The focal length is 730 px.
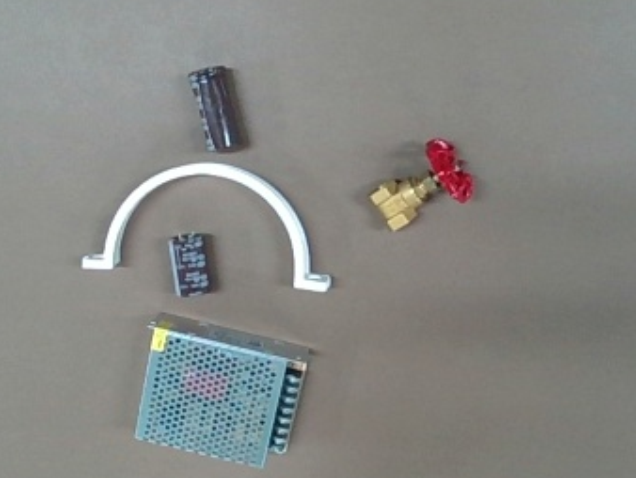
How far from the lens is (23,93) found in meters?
0.578

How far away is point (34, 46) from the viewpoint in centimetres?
57.1

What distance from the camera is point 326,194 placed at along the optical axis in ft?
1.917

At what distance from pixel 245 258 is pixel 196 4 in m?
0.202

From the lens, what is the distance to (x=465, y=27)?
556 millimetres

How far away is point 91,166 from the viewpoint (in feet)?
1.928

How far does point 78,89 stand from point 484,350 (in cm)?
39.1

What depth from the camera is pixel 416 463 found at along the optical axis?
2.044 ft

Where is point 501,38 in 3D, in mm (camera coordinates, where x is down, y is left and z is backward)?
(-151, -138, -557)

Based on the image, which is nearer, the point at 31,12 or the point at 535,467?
the point at 31,12

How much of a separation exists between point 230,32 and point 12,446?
407 mm

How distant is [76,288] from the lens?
1.991 ft

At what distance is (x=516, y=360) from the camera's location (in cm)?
60.2

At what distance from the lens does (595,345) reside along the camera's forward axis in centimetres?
59.7

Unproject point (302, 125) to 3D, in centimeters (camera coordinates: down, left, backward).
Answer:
(-8.9, 1.3, -57.5)

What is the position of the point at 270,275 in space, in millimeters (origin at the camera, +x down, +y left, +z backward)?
(30, 40, -598)

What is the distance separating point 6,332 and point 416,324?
34.9 cm

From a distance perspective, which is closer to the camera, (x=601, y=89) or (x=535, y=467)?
(x=601, y=89)

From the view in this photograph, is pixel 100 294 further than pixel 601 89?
Yes

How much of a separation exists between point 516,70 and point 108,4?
317mm

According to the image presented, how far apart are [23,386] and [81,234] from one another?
0.489 feet
